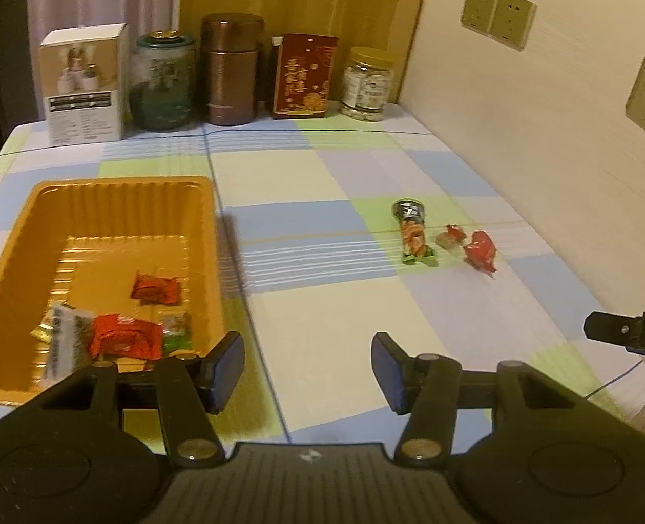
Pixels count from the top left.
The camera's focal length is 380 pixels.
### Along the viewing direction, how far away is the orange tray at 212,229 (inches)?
Somewhere near 13.5 inches.

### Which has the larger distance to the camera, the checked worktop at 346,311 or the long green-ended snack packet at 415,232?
The long green-ended snack packet is deeper.

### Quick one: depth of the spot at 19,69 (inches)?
Around 24.6 inches.

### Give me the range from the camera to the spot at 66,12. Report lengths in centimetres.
Estimated at 96.6 centimetres.

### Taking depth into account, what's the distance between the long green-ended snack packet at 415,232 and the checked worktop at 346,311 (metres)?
I get 0.144 metres.

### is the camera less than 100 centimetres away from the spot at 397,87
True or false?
True

